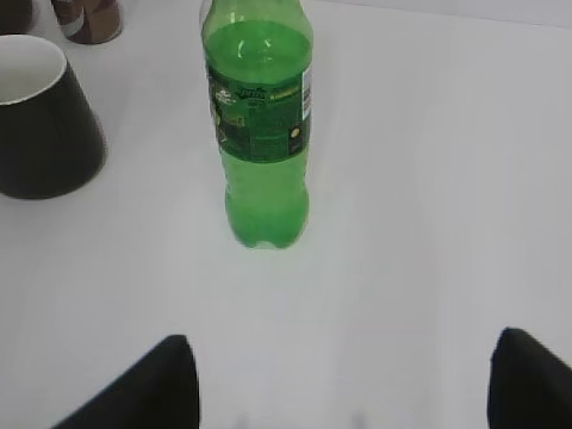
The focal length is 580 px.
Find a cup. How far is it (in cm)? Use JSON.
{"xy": [37, 147], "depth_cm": 38.3}
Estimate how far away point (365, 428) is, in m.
0.344
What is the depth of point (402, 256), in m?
0.420
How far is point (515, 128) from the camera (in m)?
0.512
